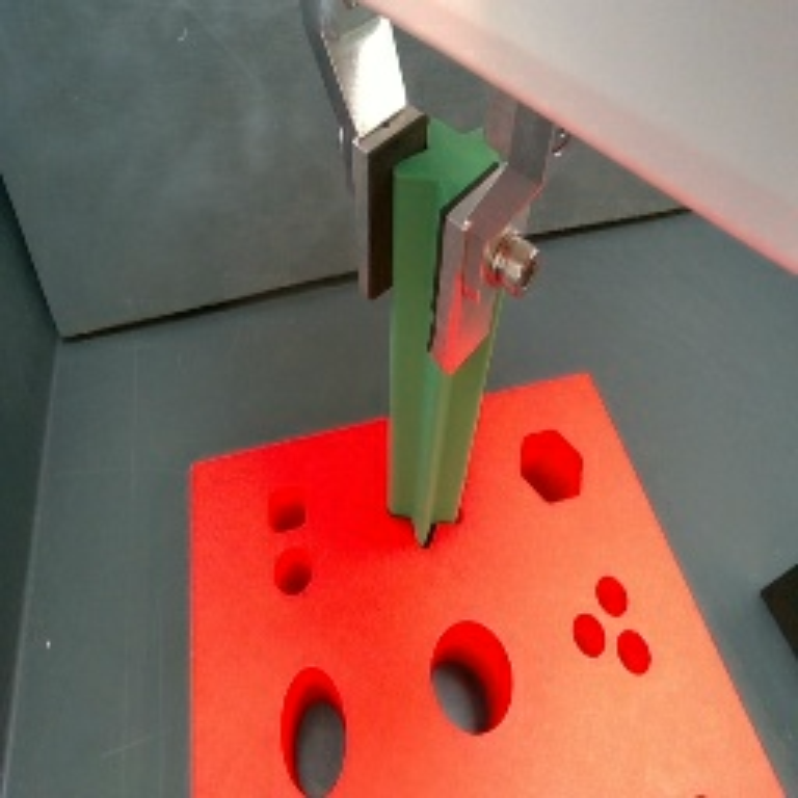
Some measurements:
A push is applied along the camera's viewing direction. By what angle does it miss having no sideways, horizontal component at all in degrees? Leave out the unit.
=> 37
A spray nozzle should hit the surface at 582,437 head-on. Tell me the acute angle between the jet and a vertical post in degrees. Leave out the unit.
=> 1
